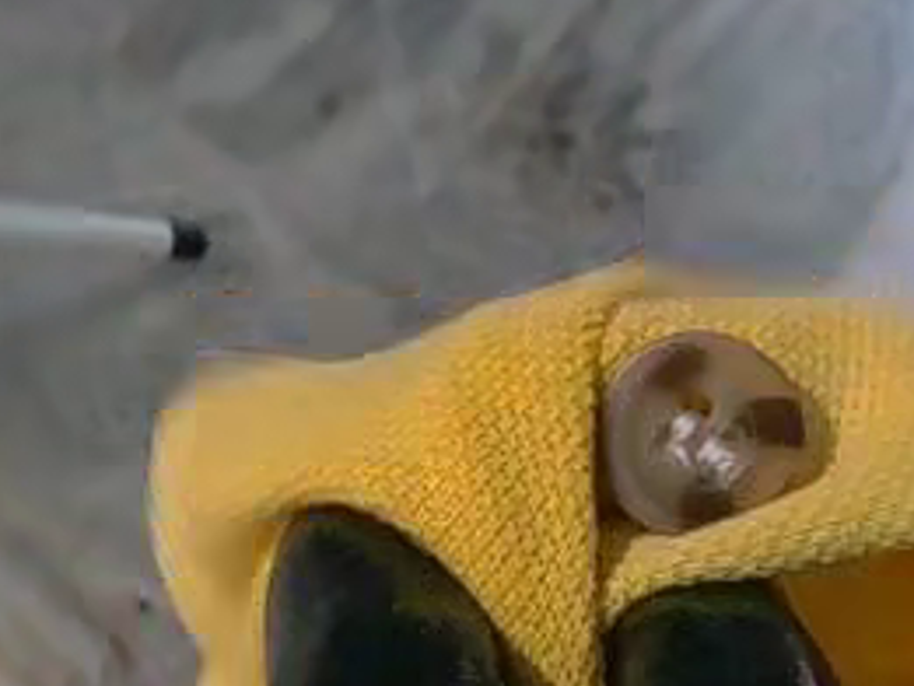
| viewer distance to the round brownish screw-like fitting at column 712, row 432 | 3.2 inches |
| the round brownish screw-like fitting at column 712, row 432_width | 0.5 inches |
